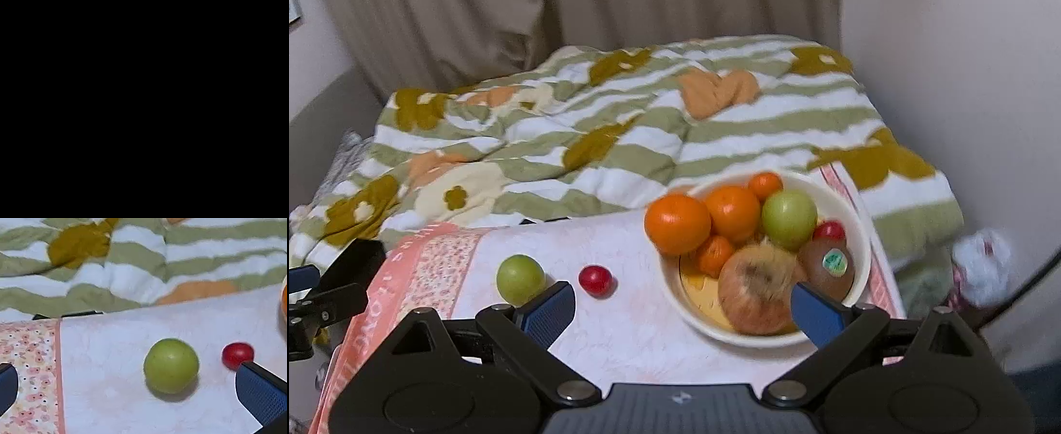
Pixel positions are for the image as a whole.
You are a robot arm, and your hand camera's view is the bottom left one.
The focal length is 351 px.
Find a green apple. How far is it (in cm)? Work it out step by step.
Location: (171, 364)
Edge pixels: (143, 366), (198, 366)
Apparent size = 198 - 143 = 55 px
Physical size: about 5.2 cm
Depth = focal length * physical size / apparent size = 351 * 5.2 / 55 = 33.2 cm
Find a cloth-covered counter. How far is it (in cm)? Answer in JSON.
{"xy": [109, 411], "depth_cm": 32.3}
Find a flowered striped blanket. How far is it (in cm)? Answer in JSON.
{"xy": [34, 223], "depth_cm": 87.3}
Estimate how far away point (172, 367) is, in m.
0.315
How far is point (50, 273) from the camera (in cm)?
76.4
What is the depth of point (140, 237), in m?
0.783
